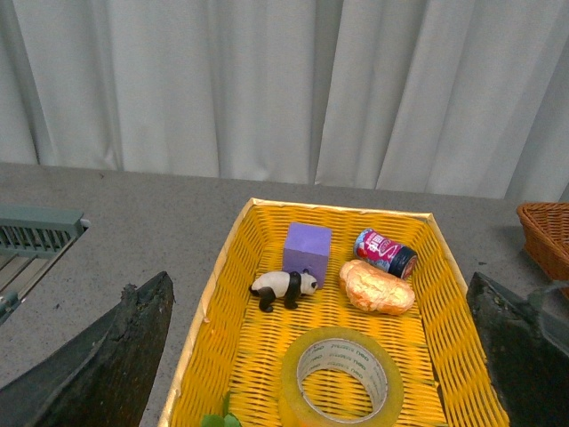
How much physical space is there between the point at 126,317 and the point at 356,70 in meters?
0.610

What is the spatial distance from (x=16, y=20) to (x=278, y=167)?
526mm

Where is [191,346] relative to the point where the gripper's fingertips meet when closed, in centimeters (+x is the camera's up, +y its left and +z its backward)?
(-9.7, 9.5, -22.0)

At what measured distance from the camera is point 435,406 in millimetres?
353

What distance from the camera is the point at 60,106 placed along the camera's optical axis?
0.681 meters

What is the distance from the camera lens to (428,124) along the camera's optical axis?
2.119 ft

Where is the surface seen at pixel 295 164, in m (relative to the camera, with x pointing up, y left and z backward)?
(0.112, -0.023, -0.721)

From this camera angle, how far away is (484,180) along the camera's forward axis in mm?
717

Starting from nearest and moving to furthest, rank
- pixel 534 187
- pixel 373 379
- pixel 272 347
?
pixel 373 379 → pixel 272 347 → pixel 534 187

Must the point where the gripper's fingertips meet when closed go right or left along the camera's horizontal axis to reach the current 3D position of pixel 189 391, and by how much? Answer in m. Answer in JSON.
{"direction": "left", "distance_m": 0.091}

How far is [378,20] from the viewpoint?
1.845 ft

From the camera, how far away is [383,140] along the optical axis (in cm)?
68.4

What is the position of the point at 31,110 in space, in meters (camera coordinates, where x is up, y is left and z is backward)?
(0.221, 0.515, -0.715)

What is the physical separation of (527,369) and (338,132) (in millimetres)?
619

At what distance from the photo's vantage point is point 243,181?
0.742 metres

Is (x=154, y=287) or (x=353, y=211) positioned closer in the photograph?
(x=154, y=287)

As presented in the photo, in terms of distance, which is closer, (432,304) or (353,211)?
(432,304)

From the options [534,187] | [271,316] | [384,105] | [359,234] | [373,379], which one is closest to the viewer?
[373,379]

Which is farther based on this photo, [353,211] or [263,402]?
[353,211]

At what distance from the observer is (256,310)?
44.7cm

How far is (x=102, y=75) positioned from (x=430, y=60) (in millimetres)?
591

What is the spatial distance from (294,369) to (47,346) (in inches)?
11.38

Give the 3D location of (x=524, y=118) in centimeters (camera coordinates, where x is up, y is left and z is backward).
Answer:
(18.4, -44.0, -64.2)

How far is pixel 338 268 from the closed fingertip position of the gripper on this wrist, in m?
0.423

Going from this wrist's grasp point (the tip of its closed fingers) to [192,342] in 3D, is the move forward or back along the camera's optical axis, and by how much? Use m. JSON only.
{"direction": "forward", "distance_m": 0.223}

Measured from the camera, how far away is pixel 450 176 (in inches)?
28.39

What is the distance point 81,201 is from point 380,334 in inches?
22.50
